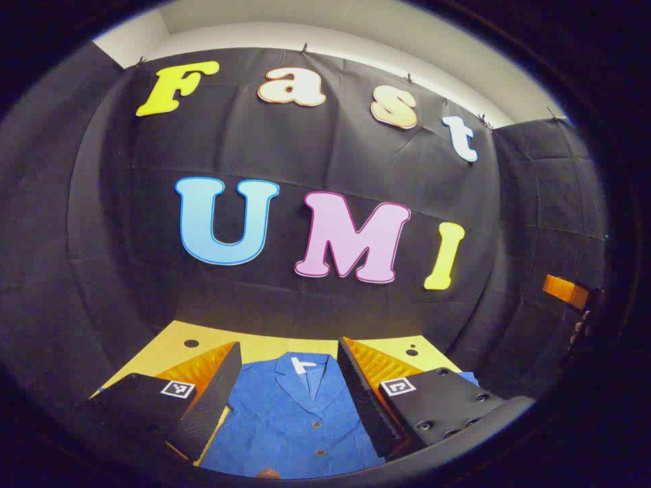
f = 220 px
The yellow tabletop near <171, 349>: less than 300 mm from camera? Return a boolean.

False

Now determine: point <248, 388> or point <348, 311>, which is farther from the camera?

Point <348, 311>

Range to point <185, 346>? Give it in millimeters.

537 mm

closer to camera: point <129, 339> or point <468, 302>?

Point <129, 339>

